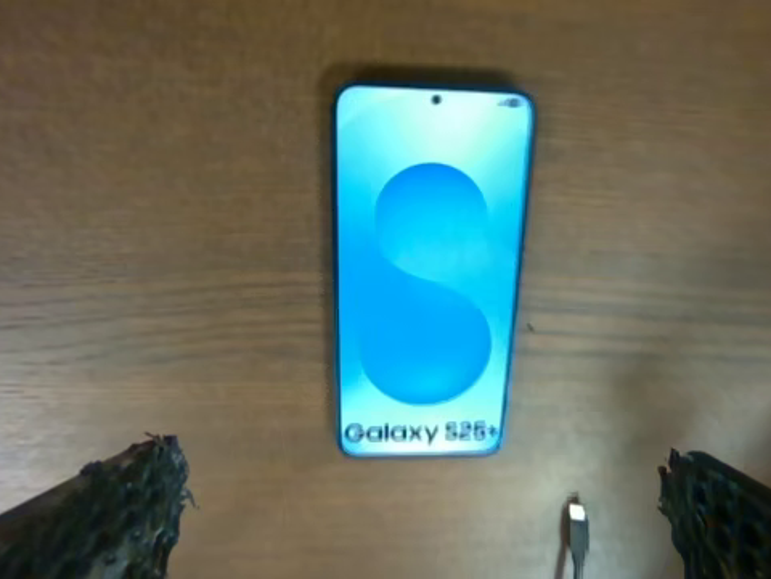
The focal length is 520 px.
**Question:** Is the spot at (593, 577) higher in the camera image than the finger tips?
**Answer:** No.

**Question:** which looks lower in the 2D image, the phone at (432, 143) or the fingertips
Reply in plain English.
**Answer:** In the 2D image, the fingertips appear lower than the phone at (432, 143).

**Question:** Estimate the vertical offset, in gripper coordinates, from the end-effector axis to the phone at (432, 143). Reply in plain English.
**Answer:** In gripper coordinates, the vertical correction needed to align with the phone at (432, 143) is 36 millimetres up.

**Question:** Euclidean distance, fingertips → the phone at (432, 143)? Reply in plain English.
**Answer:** From the fingertips, the distance to the phone comes to 132 millimetres.

